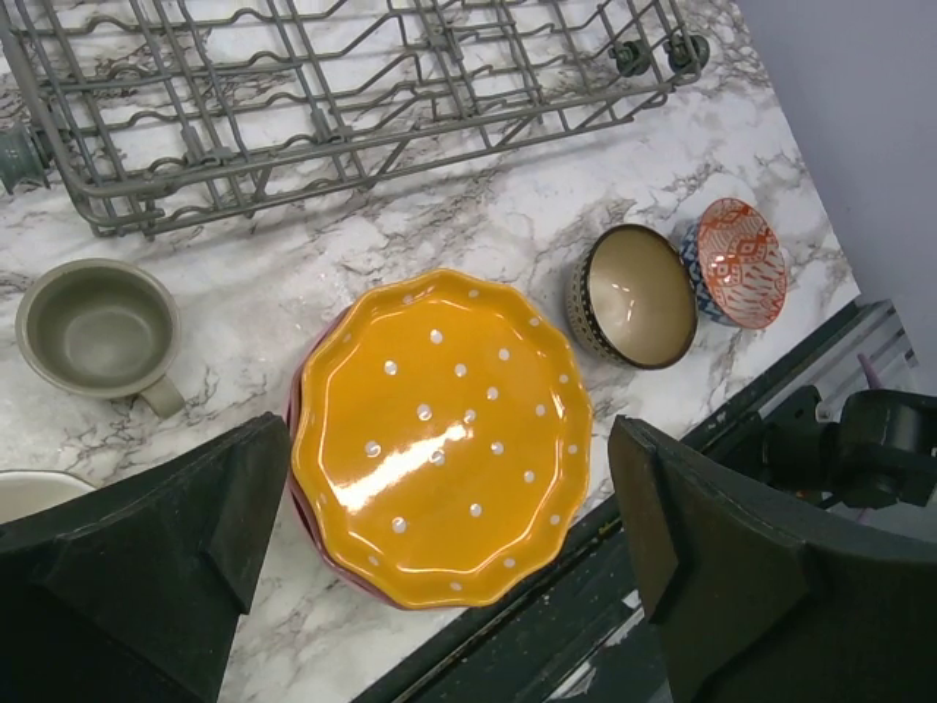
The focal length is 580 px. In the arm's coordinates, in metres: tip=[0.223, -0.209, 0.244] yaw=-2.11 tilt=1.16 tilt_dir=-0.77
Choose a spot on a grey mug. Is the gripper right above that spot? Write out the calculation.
Grey mug: pixel (95, 321)
Spot straight below the gripper: (306, 460)
Offset right in the picture ~ -0.106 m
Offset up in the picture ~ 0.073 m
Picture right, in the arm's axes = (cos(yaw), sin(yaw)) = (cos(-2.11), sin(-2.11)) = (-0.513, -0.858)
Picture up, in the arm's axes = (-sin(yaw), cos(yaw)) = (0.858, -0.513)
Move = offset right * picture right + offset up * picture up = -0.106 * (-0.513, -0.858) + 0.073 * (0.858, -0.513) = (0.117, 0.053) m
Goal = tip + move = (0.223, -0.209) + (0.117, 0.053) = (0.340, -0.156) m
Distance to move = sqrt(0.117**2 + 0.053**2) = 0.128 m
Lined up (within 0.02 m)? 0.128 >= 0.02, so no
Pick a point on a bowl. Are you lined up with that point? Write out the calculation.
Bowl: pixel (630, 292)
Spot straight below the gripper: (306, 460)
Offset right in the picture ~ 0.266 m
Offset up in the picture ~ 0.149 m
Picture right, in the arm's axes = (cos(yaw), sin(yaw)) = (cos(-2.11), sin(-2.11)) = (-0.513, -0.858)
Picture up, in the arm's axes = (-sin(yaw), cos(yaw)) = (0.858, -0.513)
Move = offset right * picture right + offset up * picture up = 0.266 * (-0.513, -0.858) + 0.149 * (0.858, -0.513) = (-0.009, -0.305) m
Goal = tip + move = (0.223, -0.209) + (-0.009, -0.305) = (0.214, -0.514) m
Distance to move = sqrt((-0.009)**2 + (-0.305)**2) = 0.305 m
Lined up (within 0.02 m)? 0.305 >= 0.02, so no
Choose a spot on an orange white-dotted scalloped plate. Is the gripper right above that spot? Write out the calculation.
Orange white-dotted scalloped plate: pixel (441, 450)
Spot straight below the gripper: (306, 460)
Offset right in the picture ~ 0.082 m
Offset up in the picture ~ 0.009 m
Picture right, in the arm's axes = (cos(yaw), sin(yaw)) = (cos(-2.11), sin(-2.11)) = (-0.513, -0.858)
Picture up, in the arm's axes = (-sin(yaw), cos(yaw)) = (0.858, -0.513)
Move = offset right * picture right + offset up * picture up = 0.082 * (-0.513, -0.858) + 0.009 * (0.858, -0.513) = (-0.034, -0.075) m
Goal = tip + move = (0.223, -0.209) + (-0.034, -0.075) = (0.189, -0.284) m
Distance to move = sqrt((-0.034)**2 + (-0.075)**2) = 0.082 m
Lined up (within 0.02 m)? 0.082 >= 0.02, so no
